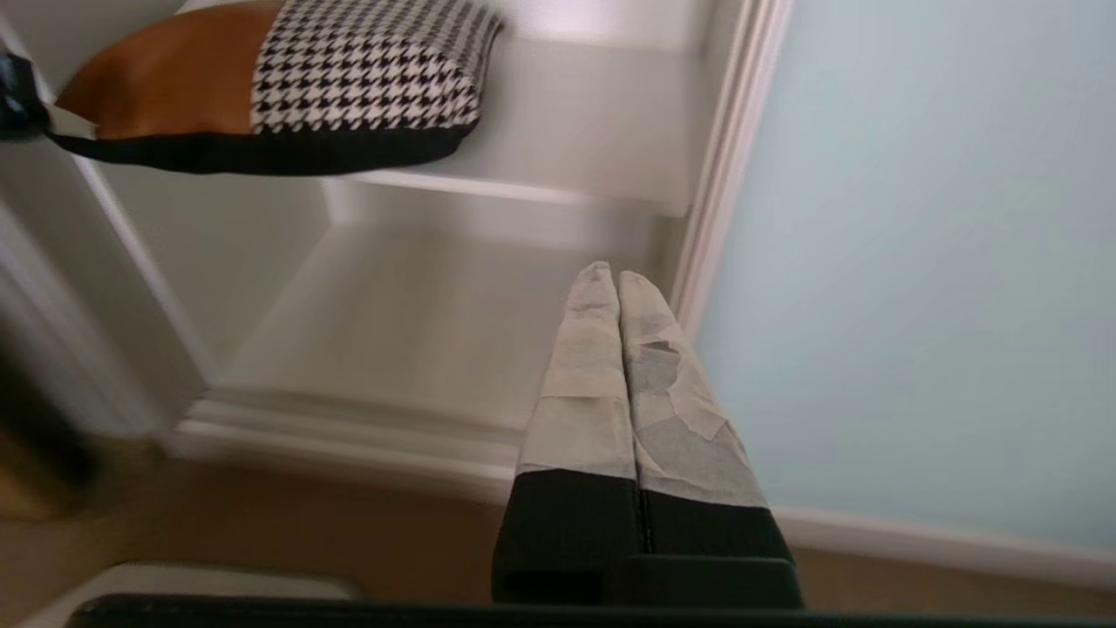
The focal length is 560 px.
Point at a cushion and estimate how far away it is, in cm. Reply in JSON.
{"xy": [265, 85], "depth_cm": 55.7}
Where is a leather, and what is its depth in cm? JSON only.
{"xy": [164, 85], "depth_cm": 55.3}
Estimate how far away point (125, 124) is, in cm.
54.5
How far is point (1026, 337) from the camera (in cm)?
53.9
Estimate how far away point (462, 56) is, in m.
0.585
